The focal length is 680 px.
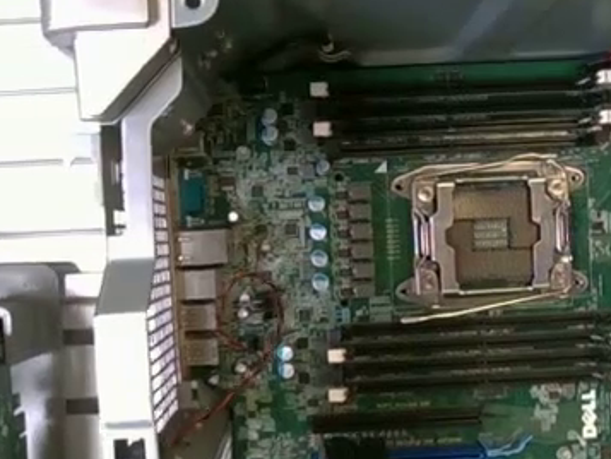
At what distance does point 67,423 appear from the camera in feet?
1.23

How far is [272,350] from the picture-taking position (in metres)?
0.36

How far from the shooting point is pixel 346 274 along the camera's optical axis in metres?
0.36

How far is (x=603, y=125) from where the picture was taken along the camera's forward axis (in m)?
0.35

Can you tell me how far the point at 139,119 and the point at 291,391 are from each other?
0.19 metres

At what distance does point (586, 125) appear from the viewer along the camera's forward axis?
35.4 centimetres

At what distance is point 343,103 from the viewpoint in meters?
0.35

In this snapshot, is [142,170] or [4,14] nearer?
[142,170]

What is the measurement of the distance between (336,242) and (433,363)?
82 mm

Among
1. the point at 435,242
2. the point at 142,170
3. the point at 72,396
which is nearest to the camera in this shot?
the point at 142,170

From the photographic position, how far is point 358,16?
28.3 centimetres

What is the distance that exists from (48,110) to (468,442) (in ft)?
0.96

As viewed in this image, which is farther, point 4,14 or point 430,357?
point 4,14

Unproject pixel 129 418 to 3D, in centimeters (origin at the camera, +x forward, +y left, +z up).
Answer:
(20.6, 5.5, -5.9)

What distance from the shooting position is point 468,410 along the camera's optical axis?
1.156 ft

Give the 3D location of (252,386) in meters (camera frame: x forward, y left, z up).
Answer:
(0.356, 0.028, -0.084)

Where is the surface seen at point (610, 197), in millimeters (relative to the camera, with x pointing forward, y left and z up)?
(358, -162, 17)

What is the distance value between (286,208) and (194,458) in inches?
5.45

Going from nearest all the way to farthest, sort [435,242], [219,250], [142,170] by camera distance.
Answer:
[142,170] → [219,250] → [435,242]

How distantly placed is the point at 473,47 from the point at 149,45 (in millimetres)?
174

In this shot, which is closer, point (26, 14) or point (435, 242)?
point (435, 242)

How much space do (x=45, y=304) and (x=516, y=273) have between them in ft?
0.84

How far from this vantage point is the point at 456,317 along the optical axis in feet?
1.17
